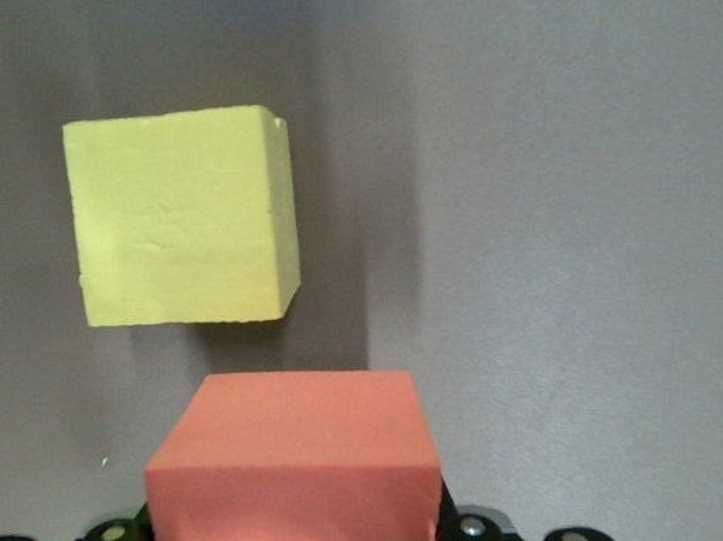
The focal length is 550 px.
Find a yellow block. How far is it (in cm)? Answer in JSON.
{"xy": [185, 213], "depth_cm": 16.0}
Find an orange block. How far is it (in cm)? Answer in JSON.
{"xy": [294, 482], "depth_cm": 10.6}
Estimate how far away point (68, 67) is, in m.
0.214
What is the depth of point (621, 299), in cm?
20.8
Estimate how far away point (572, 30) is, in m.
0.195
